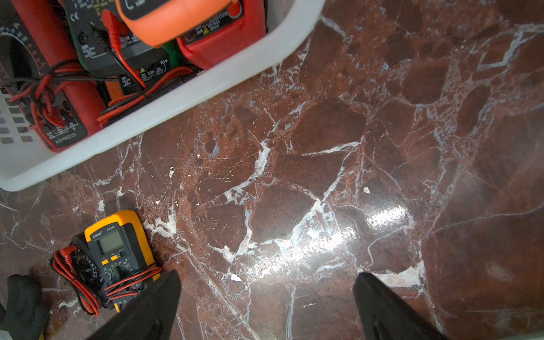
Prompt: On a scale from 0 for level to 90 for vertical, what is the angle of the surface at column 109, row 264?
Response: About 11 deg

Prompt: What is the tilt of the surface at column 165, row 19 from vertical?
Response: About 46 deg

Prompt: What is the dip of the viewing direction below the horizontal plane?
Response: About 72 deg

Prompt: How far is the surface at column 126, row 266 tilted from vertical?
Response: About 82 deg

